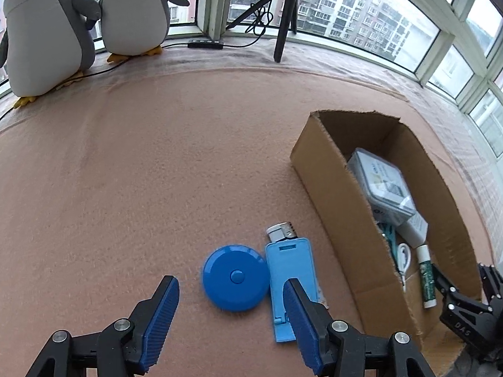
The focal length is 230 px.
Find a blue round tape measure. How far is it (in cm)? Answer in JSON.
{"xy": [235, 274], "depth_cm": 15.9}
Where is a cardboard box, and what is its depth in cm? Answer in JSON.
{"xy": [322, 150], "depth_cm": 16.8}
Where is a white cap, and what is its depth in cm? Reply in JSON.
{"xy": [422, 252], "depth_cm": 18.1}
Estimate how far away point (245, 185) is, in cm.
20.8
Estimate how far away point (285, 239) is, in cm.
18.1
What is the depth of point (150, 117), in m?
0.235
